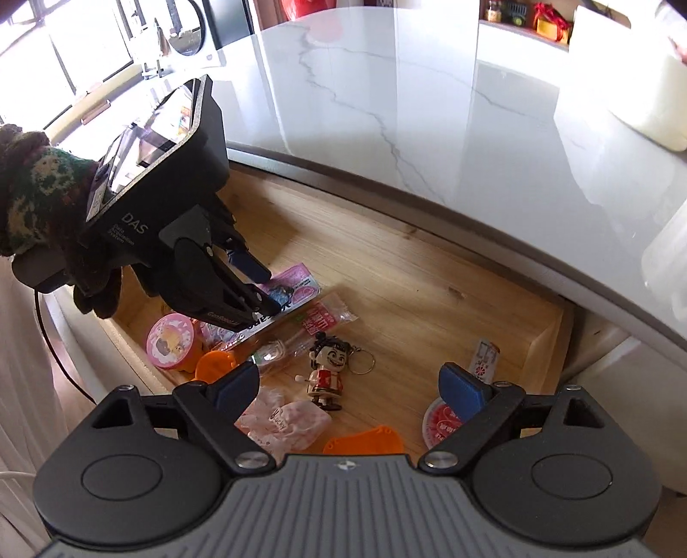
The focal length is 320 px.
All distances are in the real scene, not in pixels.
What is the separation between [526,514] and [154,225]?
0.602ft

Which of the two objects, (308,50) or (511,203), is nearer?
(511,203)

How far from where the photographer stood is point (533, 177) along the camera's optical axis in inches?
6.18

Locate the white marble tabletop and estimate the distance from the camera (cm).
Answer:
[430,107], 19.6 cm

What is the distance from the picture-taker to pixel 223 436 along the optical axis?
2.60 inches

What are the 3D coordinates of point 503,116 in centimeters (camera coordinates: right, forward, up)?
(11.3, 19.1, 13.9)

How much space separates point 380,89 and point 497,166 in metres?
0.122

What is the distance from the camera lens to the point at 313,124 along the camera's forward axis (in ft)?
0.625

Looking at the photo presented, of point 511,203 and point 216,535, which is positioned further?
point 511,203

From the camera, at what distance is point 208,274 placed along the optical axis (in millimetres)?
196

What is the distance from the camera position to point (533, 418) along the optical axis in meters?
0.078

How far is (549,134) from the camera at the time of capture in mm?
181

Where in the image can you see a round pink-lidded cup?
(172, 341)

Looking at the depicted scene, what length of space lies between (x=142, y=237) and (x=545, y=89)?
36.4 cm

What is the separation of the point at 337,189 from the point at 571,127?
20.7 centimetres

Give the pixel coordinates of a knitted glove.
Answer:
(39,193)

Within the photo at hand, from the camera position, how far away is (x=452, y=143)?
17.3 centimetres

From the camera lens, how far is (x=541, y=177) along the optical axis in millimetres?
157

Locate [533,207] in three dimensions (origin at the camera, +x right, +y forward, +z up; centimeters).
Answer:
(9.6, 14.5, 5.1)

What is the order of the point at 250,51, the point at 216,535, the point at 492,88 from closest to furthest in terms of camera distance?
the point at 216,535
the point at 492,88
the point at 250,51
